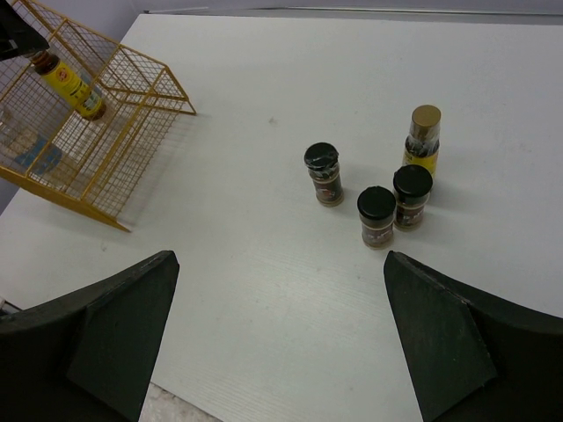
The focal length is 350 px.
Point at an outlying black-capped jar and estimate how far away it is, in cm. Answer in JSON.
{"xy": [321, 156], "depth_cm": 41.4}
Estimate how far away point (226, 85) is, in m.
0.667
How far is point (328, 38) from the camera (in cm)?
65.1
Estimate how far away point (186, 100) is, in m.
0.628
